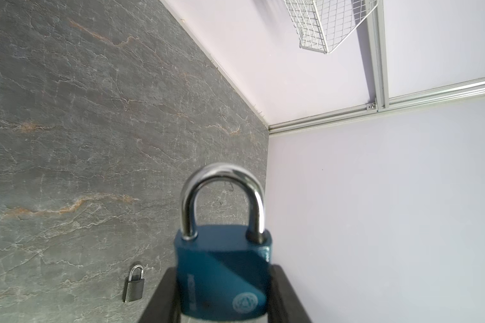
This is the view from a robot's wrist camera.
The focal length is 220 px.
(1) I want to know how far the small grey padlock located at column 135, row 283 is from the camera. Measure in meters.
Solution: It's roughly 0.360 m from the lens.
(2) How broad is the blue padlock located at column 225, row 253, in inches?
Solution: Approximately 1.4 in.
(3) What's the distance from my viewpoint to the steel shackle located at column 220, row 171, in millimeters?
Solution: Approximately 75 mm.
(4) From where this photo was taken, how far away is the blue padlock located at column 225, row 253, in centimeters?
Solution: Approximately 7.8 cm.
